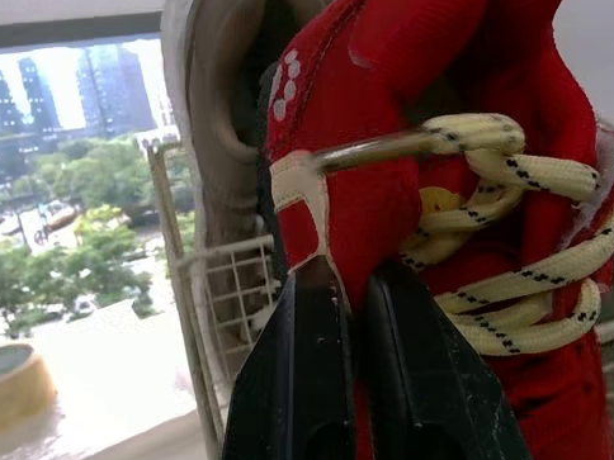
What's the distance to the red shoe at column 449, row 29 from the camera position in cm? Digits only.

8.3

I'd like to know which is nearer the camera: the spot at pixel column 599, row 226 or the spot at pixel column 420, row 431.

spot at pixel column 420, row 431

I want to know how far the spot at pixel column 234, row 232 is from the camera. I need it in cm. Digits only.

20.4

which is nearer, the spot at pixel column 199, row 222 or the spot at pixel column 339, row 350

spot at pixel column 339, row 350

